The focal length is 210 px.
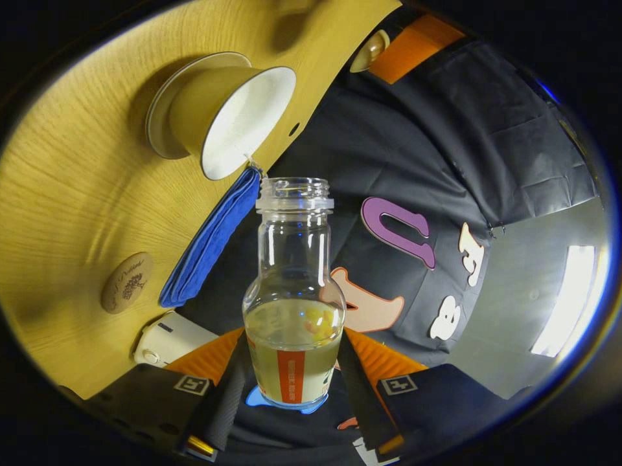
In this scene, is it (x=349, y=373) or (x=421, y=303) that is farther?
(x=421, y=303)

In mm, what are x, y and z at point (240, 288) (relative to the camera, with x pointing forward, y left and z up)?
(502, 182, -164)

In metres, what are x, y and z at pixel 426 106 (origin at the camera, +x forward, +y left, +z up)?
(0.458, -0.376, 0.457)

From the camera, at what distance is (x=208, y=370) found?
0.069 m

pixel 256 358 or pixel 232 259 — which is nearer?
pixel 256 358

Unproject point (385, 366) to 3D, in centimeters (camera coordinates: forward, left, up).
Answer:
(7.9, -3.9, -7.6)

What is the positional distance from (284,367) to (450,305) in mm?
927

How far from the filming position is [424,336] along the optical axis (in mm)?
631

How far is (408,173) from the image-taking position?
68.1cm

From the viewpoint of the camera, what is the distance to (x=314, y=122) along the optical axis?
2.055 feet

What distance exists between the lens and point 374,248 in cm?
63.3

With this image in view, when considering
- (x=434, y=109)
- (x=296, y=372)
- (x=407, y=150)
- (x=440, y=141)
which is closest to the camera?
(x=296, y=372)

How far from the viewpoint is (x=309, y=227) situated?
0.089 metres

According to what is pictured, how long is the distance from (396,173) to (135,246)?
0.758m

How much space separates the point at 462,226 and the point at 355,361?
3.363ft

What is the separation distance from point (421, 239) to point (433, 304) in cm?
30.1

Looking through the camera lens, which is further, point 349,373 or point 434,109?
point 434,109

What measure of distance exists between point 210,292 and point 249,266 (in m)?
0.133

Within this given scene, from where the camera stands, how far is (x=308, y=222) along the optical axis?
8.8 centimetres

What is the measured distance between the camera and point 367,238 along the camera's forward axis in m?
0.634

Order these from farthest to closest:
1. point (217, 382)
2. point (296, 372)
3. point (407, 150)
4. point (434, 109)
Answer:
point (407, 150)
point (434, 109)
point (296, 372)
point (217, 382)

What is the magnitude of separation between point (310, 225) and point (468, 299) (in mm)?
1099

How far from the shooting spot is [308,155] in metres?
0.628
